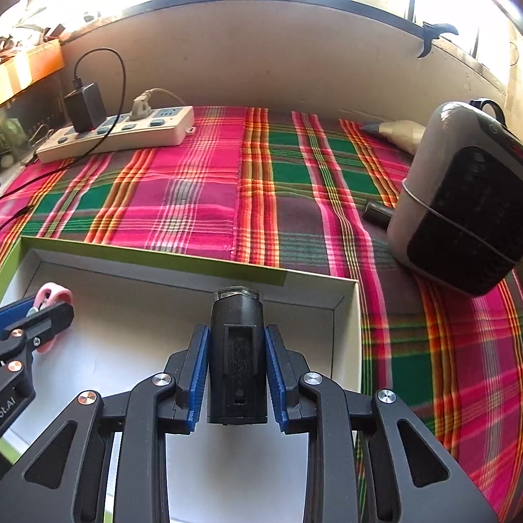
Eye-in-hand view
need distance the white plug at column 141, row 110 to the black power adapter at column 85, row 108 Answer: 7.9 centimetres
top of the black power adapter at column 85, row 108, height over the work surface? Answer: 9.2 centimetres
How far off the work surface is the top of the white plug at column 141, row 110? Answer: 5.0 centimetres
